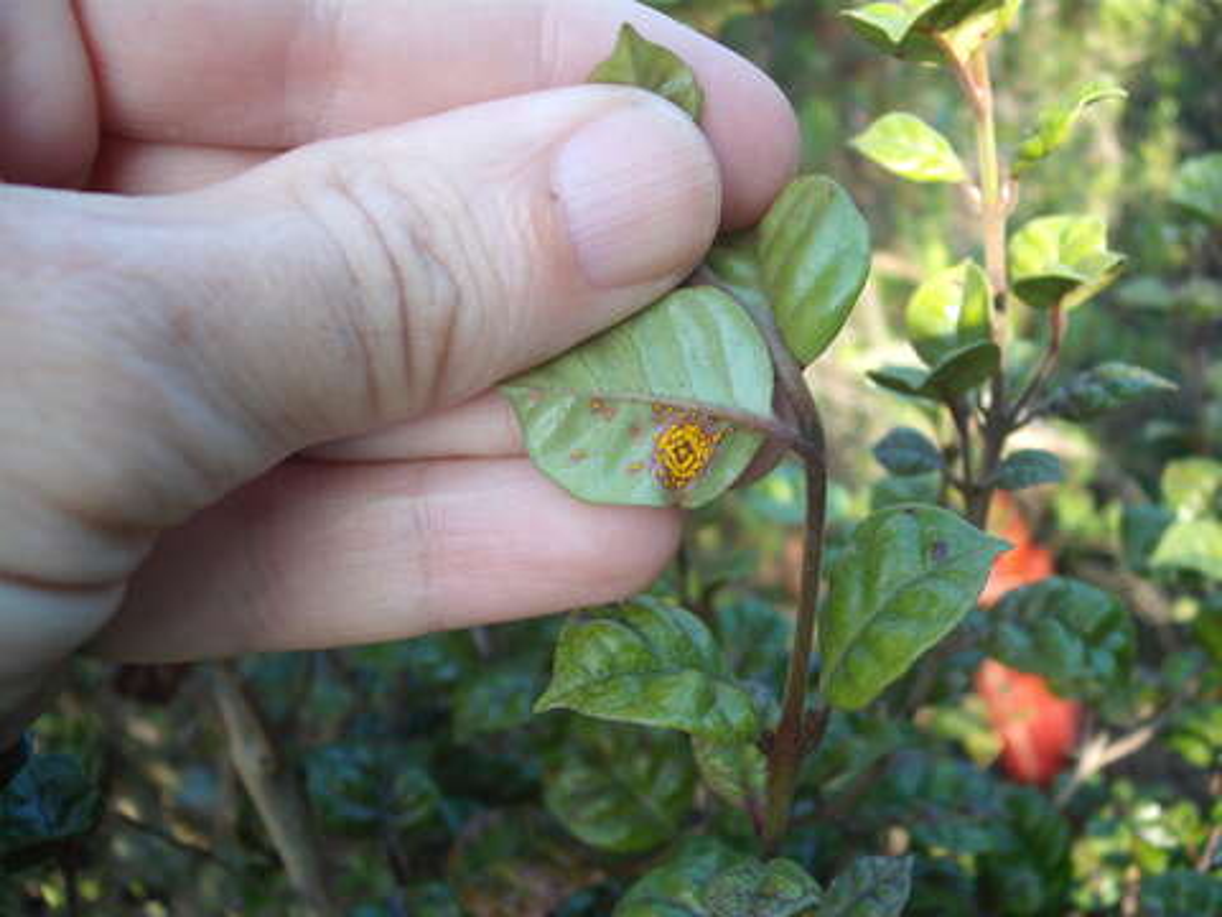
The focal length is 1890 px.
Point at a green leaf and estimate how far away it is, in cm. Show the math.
Pixel: (653, 406)
Endpoints: (530, 452), (770, 357)
Size in the image = sqrt((770 - 530)^2 + (452 - 357)^2) = 258 px
Physical size: about 2.4 cm
Distance from the camera = focal length * physical size / size in the image = 1890 * 2.4 / 258 = 17.6 cm
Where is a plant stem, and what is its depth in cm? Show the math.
Pixel: (805, 622)
Endpoints: (770, 312), (780, 841)
Size in the image = sqrt((780 - 770)^2 + (841 - 312)^2) = 529 px
Physical size: about 4.8 cm
Distance from the camera = focal length * physical size / size in the image = 1890 * 4.8 / 529 = 17.1 cm
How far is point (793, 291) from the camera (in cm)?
17.3
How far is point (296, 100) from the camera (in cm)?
22.3
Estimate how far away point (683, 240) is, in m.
0.183
